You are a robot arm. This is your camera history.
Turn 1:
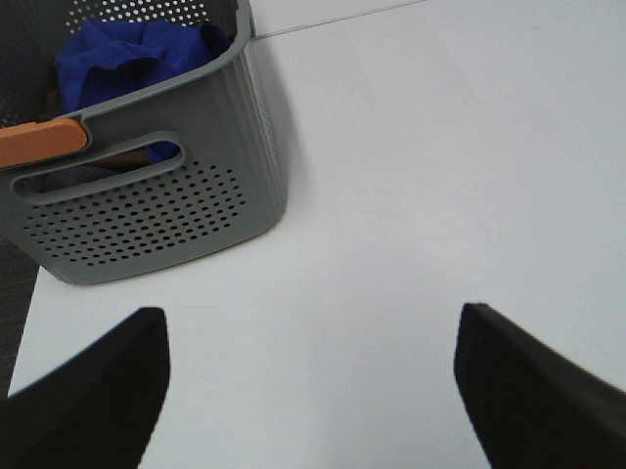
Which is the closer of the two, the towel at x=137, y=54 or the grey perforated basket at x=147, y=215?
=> The grey perforated basket
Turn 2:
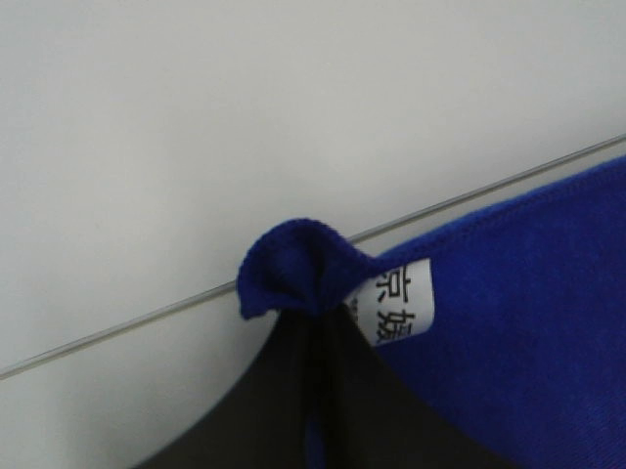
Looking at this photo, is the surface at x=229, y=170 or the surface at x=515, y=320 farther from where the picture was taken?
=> The surface at x=229, y=170
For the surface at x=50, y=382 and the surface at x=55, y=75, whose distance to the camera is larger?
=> The surface at x=55, y=75
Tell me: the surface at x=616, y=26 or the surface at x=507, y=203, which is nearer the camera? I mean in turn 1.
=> The surface at x=507, y=203
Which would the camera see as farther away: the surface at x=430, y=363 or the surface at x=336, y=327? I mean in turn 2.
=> The surface at x=430, y=363
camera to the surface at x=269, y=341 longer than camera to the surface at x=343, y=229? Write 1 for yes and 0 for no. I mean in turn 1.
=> 0
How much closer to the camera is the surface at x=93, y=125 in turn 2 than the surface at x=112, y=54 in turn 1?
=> 291 mm
